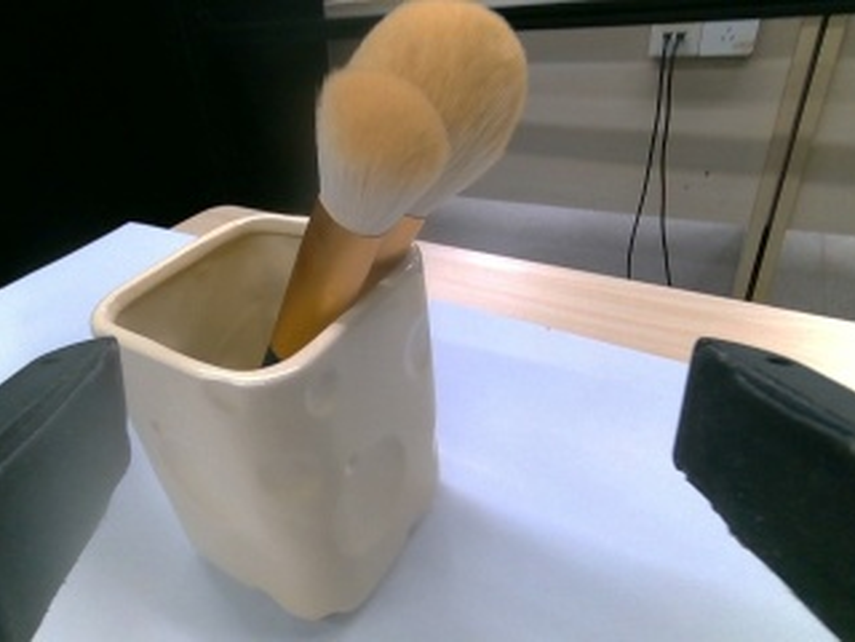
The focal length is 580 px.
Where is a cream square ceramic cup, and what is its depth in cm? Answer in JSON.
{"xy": [289, 445], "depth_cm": 14.4}
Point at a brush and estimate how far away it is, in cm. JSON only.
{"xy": [380, 129], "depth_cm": 12.6}
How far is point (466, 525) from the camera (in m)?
0.215
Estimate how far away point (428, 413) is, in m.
0.194
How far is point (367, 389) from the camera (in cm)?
15.7
